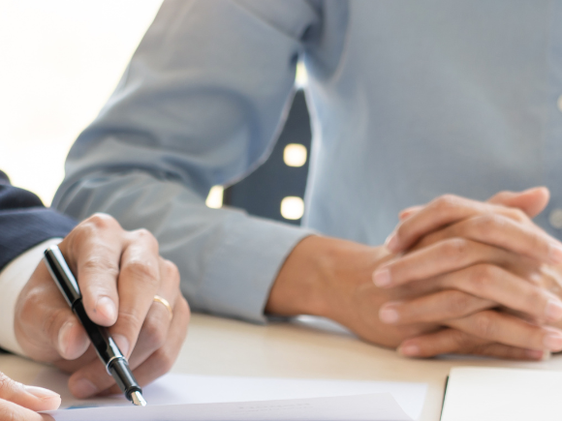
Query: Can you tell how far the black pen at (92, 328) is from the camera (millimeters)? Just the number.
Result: 764
